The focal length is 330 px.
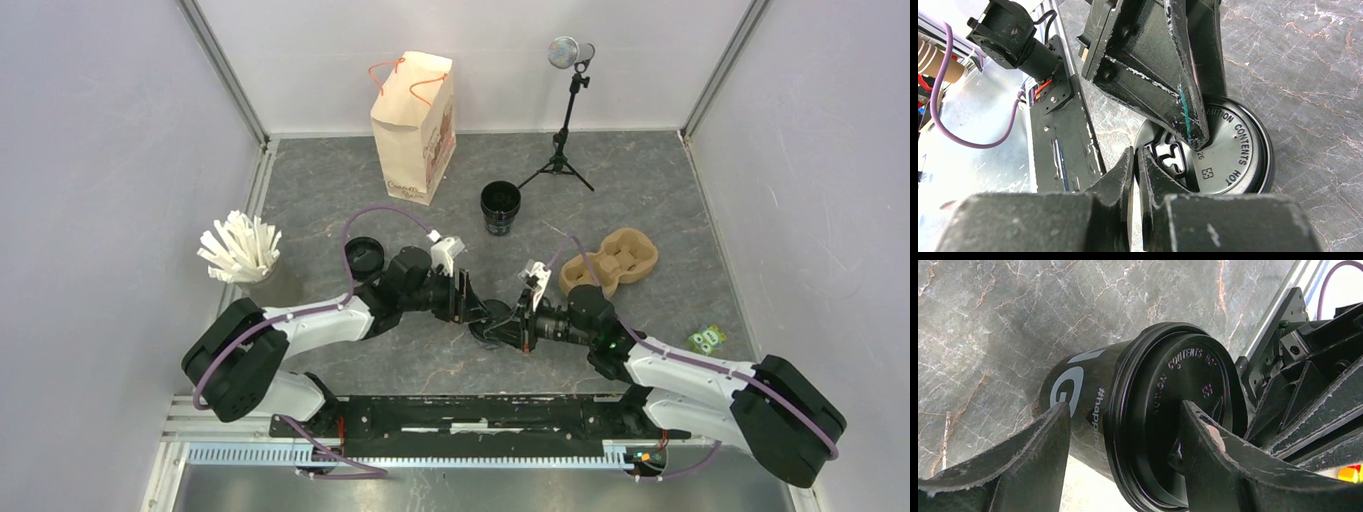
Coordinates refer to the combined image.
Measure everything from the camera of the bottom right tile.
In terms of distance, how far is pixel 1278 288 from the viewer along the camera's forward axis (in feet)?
1.469

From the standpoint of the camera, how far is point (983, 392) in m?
0.181

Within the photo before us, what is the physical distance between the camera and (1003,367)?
18.8 cm

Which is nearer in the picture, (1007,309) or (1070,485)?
(1007,309)

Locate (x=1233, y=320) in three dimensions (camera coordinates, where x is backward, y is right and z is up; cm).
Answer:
(-36.5, 10.3, 7.3)

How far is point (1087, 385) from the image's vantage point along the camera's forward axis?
14.8cm

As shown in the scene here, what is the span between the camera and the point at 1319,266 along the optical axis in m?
0.550

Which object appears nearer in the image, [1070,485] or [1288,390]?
[1288,390]

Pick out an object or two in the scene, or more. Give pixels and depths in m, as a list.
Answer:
- lid (1175, 372): 0.141 m

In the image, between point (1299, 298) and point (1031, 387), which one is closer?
point (1031, 387)

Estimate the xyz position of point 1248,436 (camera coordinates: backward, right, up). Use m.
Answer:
(-0.171, 0.055, -0.026)

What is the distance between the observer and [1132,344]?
14.2cm

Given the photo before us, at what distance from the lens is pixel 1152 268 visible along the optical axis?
0.888 ft

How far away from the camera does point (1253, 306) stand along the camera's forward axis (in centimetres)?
39.6

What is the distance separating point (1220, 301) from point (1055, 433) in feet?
0.914

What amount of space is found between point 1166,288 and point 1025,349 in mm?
142

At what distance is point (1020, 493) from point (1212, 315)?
11.56 inches

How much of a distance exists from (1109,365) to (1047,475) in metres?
0.057
